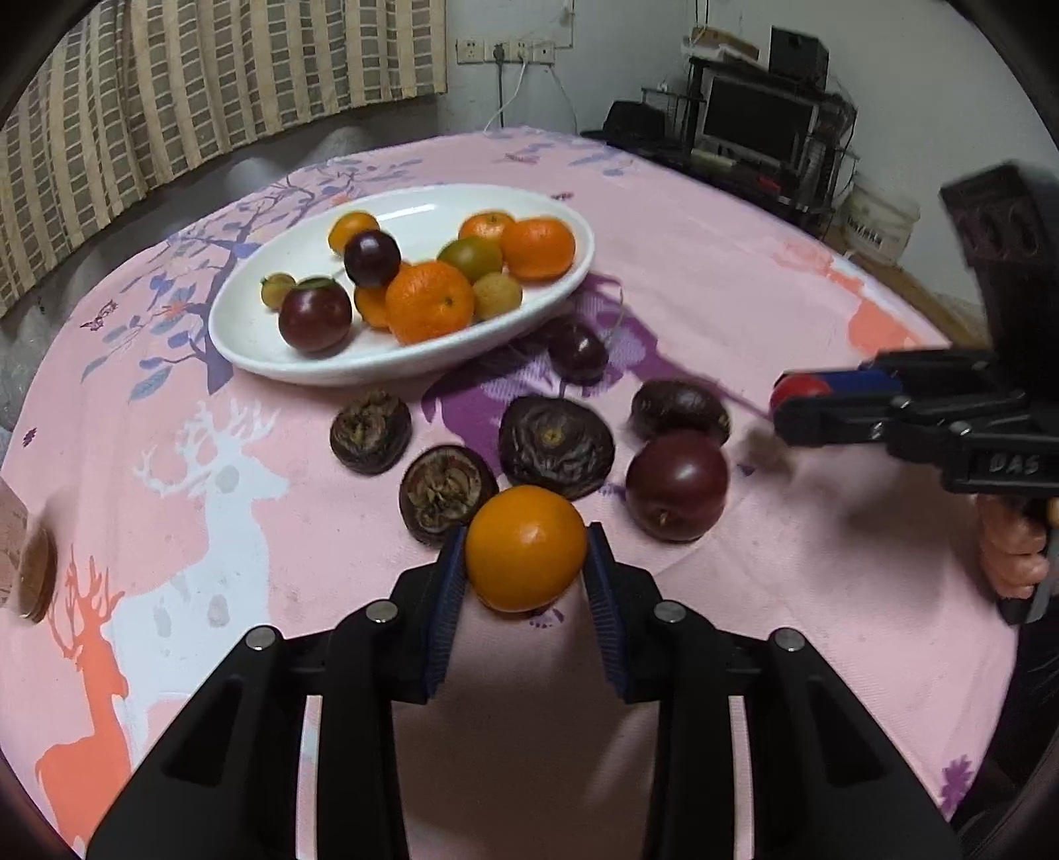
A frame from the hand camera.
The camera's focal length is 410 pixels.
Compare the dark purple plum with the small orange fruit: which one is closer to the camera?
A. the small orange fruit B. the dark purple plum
A
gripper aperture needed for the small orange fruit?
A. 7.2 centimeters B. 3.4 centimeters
B
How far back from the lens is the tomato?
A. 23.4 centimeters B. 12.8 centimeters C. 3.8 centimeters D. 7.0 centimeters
B
